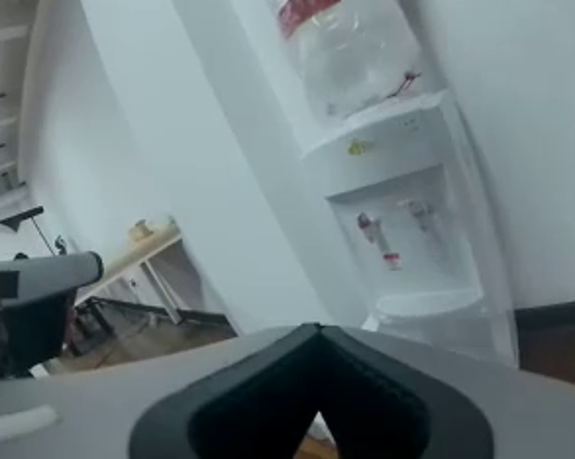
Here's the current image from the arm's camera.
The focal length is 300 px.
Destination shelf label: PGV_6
Input: Taking depth into account, what's the distance between pixel column 364, row 277 and pixel column 499, row 14?
Output: ~68.0cm.
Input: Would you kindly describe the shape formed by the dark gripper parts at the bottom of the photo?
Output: They meet at the top in a pointed, upside-down V shape.
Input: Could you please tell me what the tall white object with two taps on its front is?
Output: A water dispenser
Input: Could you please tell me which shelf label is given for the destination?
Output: PGV_6
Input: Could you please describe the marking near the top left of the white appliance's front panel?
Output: There is a small yellow marking on the panel.
